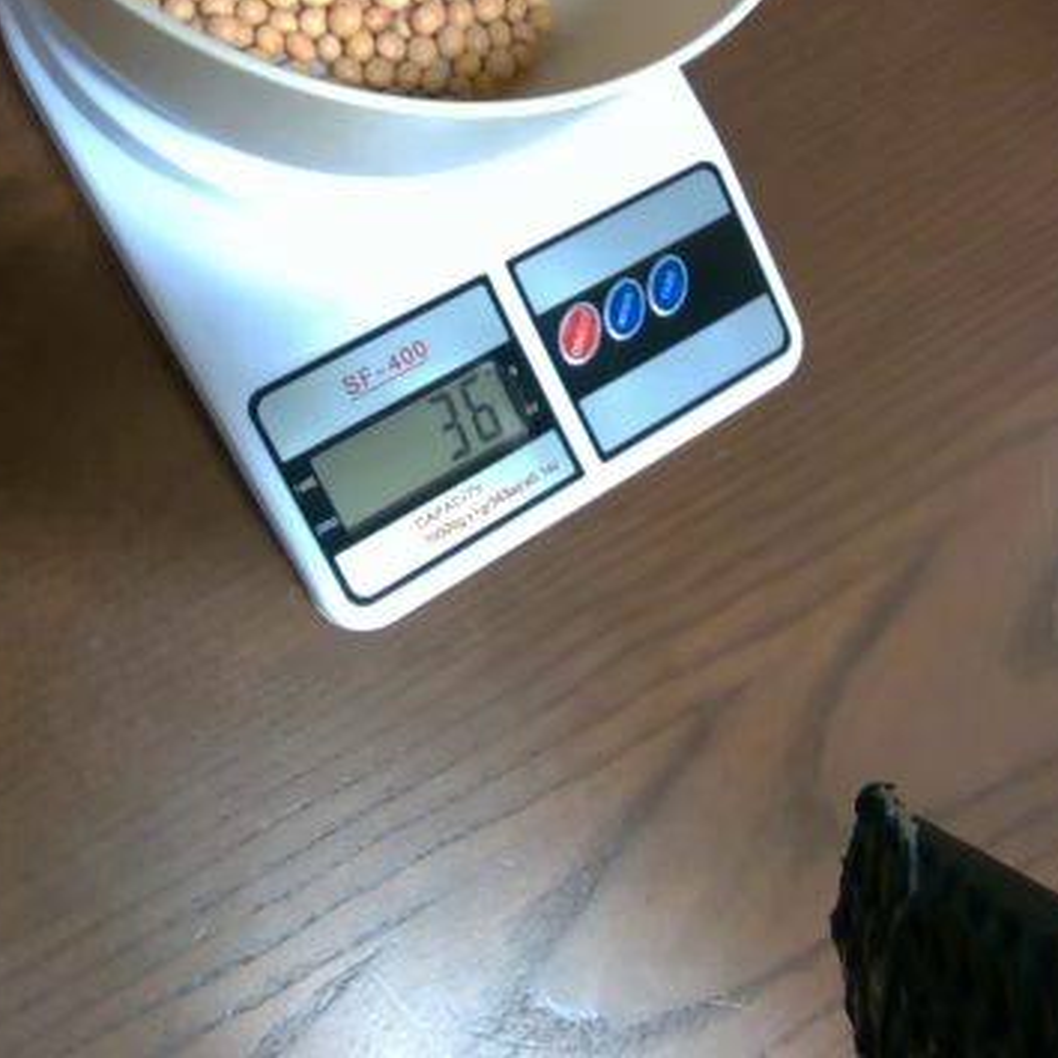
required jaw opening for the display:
19 millimetres
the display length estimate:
51 millimetres
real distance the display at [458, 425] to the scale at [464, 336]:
22 millimetres
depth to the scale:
232 millimetres
